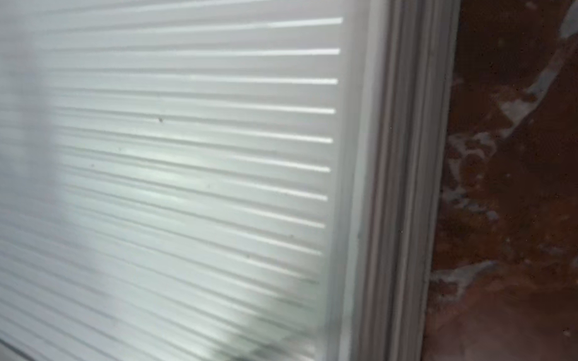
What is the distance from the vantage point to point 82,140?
11.3cm

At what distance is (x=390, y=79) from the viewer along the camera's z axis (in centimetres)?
7.6

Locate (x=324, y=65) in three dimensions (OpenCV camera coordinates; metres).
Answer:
(0.006, -0.020, 0.079)

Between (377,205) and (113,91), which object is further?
(113,91)

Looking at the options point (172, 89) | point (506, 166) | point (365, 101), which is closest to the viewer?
point (365, 101)

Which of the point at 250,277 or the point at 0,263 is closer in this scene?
the point at 250,277

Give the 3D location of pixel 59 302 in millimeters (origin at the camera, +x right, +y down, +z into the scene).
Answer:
(-66, 33, 123)

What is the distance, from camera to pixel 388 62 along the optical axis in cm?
7.5

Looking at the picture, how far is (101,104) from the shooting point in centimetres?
10.9

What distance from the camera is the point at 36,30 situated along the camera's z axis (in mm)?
121

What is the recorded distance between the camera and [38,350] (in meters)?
0.129

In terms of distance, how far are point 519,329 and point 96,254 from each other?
4.66 inches

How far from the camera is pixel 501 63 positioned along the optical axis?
0.119 m

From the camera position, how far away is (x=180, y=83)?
3.75 inches

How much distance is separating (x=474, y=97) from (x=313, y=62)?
0.215 ft

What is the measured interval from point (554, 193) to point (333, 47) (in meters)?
0.078

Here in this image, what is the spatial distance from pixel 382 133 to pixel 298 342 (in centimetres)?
4.1

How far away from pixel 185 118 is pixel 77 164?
41mm

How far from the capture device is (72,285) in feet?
0.391

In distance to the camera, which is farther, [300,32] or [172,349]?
[172,349]

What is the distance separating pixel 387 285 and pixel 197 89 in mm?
56

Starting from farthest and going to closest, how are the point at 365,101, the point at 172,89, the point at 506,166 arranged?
the point at 506,166
the point at 172,89
the point at 365,101

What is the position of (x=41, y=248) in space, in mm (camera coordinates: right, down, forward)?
(-73, 19, 126)
